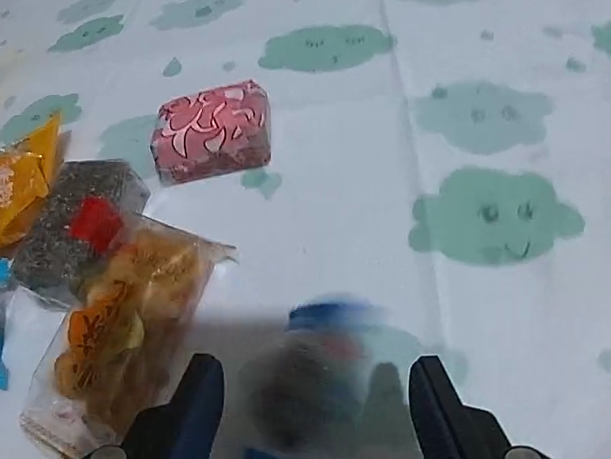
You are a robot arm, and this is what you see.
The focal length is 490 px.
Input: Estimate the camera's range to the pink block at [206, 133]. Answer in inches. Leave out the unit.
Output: 7.4
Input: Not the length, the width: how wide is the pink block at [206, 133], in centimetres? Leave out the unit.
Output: 5.0
